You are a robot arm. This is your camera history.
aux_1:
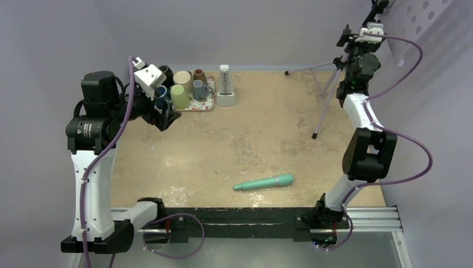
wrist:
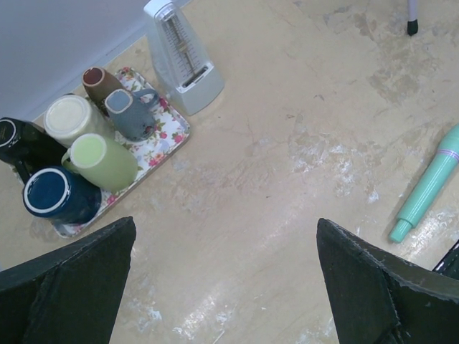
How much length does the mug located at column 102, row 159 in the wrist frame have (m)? 0.115 meters
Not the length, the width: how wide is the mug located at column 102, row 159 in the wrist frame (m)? 0.077 meters
